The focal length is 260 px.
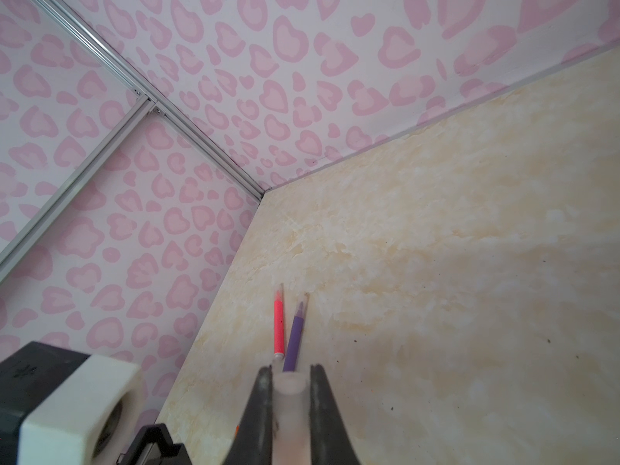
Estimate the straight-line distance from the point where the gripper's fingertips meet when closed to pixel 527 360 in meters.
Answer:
0.240

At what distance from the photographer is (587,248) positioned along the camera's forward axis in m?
0.249

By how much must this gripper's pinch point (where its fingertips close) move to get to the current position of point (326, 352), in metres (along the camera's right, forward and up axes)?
(0.030, 0.267, -0.104)

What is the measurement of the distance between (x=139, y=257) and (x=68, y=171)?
0.770 ft

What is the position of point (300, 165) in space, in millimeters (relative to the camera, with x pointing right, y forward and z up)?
(-30, 726, 175)

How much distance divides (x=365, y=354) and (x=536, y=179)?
0.266 meters

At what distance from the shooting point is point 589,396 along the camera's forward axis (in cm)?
20.2

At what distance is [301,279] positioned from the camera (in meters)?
0.478

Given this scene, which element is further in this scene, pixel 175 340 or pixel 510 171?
pixel 175 340

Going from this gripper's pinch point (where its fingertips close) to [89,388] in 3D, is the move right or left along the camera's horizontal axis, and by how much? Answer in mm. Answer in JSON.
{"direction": "left", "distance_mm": 68}

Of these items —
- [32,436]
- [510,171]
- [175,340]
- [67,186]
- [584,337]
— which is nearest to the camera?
[32,436]

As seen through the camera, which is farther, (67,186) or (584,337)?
(67,186)

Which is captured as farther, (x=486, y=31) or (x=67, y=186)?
(x=67, y=186)

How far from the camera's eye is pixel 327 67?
1.619ft

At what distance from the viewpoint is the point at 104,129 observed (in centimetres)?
60.0

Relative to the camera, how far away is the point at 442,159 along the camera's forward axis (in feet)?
1.357

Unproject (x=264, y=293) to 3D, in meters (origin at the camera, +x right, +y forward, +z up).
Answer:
(-0.096, 0.531, -0.118)

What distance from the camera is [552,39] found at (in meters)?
0.375

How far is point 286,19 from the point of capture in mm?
452

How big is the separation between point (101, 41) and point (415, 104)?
735mm

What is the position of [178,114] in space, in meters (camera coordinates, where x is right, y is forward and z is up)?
(-0.371, 0.703, 0.312)

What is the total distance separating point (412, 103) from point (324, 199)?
0.233 m

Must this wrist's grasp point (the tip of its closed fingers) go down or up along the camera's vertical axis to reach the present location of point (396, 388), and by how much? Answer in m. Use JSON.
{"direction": "down", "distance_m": 0.102}

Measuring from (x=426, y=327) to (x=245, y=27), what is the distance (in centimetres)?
55.2

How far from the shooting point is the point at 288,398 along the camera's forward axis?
0.262 feet

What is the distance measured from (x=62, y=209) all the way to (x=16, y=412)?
62.1 centimetres

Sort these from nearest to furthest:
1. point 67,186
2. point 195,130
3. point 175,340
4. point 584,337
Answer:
point 584,337
point 67,186
point 175,340
point 195,130
